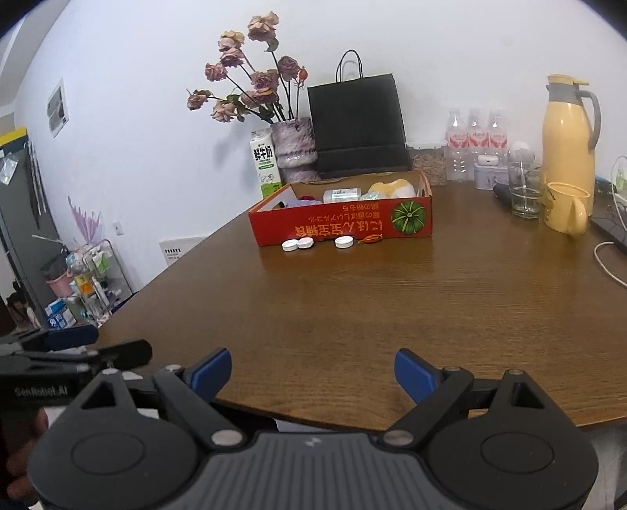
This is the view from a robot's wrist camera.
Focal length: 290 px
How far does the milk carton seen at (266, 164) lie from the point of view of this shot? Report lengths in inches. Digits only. 34.7
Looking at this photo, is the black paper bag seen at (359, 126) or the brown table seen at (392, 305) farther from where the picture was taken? black paper bag
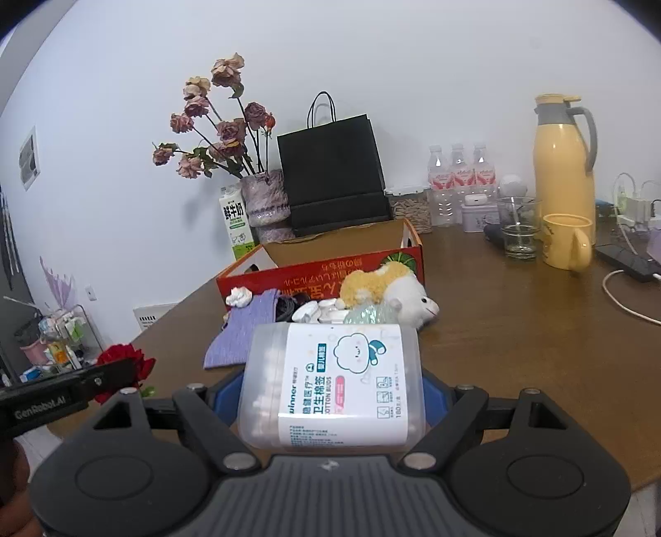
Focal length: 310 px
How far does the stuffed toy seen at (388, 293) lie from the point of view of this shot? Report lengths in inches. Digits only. 14.4
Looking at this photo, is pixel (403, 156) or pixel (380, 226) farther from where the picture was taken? pixel (403, 156)
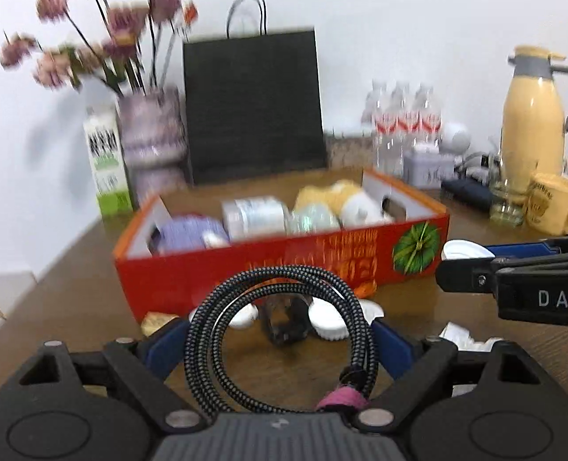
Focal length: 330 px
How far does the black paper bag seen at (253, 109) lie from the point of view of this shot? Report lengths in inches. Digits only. 23.0
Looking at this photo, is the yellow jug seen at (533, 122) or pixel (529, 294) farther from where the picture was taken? yellow jug seen at (533, 122)
